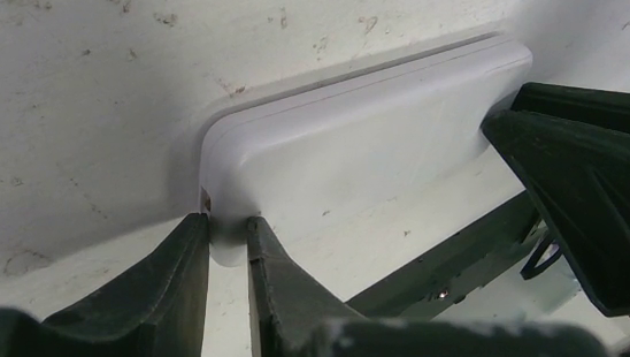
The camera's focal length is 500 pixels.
How far is the remote control seen at (370, 131) from me, looking through this camera? Round it.
Answer: approx. 6 inches
How much more depth does pixel (446, 237) have than pixel (69, 265)? Round it.
Answer: approx. 7 inches
Which one is more distant from the lens: pixel (107, 40) or pixel (348, 227)?
Answer: pixel (348, 227)
